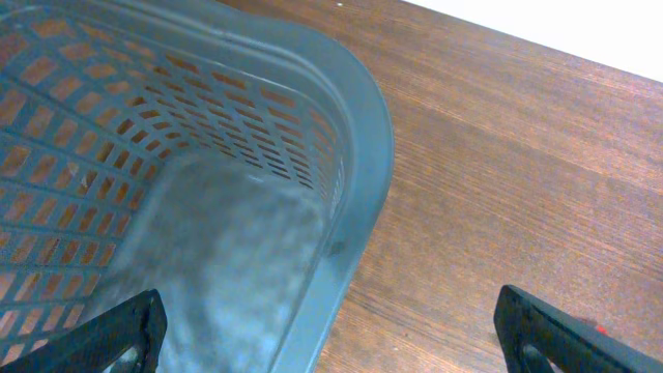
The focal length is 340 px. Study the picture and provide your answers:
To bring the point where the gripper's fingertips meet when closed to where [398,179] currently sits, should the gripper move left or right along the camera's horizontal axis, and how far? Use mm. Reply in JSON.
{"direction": "right", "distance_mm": 86}

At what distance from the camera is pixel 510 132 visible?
1.434 ft

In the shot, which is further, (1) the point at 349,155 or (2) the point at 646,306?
(2) the point at 646,306

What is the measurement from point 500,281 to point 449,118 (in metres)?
0.21

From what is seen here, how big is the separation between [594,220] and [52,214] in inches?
23.08

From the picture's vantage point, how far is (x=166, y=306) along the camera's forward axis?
1.297 ft

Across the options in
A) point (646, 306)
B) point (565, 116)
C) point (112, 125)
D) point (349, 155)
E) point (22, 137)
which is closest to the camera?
point (349, 155)

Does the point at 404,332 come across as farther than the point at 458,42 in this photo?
No

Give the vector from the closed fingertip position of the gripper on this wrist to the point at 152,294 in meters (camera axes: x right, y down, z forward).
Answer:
(-0.047, -0.005, -0.006)

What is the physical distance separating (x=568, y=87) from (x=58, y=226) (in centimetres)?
61.5

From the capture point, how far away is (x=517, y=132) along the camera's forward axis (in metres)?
0.44

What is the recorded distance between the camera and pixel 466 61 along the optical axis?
1.523 ft

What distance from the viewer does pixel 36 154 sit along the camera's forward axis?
0.916 feet

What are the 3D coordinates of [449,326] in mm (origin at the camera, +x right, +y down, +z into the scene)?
(136, 163, 390)

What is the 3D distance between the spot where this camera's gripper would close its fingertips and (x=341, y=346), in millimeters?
337

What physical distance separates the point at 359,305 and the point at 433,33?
0.39m

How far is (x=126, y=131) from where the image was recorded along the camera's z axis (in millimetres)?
359

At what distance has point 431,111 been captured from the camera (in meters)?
0.45

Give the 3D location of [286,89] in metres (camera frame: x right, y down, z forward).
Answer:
(-0.025, -0.052, 0.180)

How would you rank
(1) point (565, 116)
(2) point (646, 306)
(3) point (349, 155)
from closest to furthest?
(3) point (349, 155)
(2) point (646, 306)
(1) point (565, 116)

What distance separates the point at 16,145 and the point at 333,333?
350mm

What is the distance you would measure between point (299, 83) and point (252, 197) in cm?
26.8

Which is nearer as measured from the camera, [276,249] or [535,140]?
[276,249]

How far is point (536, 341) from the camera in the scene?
7.7 centimetres

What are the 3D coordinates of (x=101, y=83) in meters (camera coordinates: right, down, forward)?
(-0.207, -0.093, 0.298)

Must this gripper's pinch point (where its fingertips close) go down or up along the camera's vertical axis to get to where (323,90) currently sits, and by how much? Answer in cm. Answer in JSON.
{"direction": "up", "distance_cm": 7.9}

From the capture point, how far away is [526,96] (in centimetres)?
44.6
